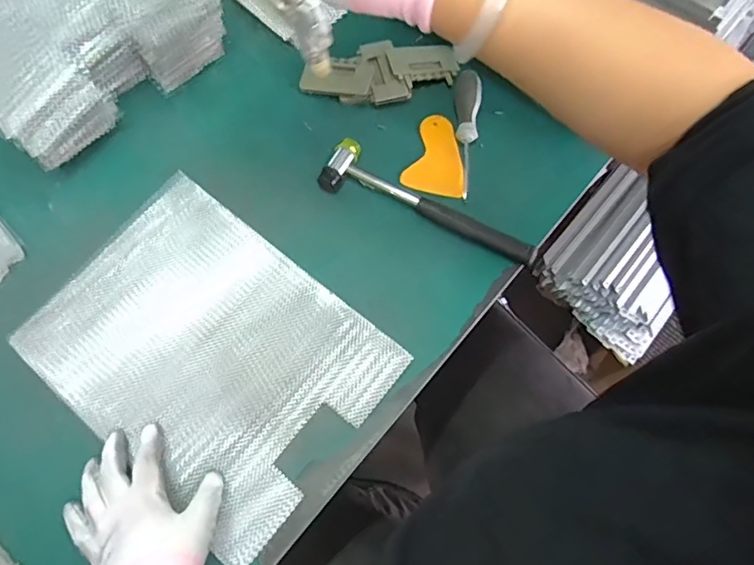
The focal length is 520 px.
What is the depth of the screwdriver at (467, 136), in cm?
59.3
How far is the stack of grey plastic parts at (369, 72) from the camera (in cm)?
61.9
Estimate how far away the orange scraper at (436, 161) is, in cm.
59.5
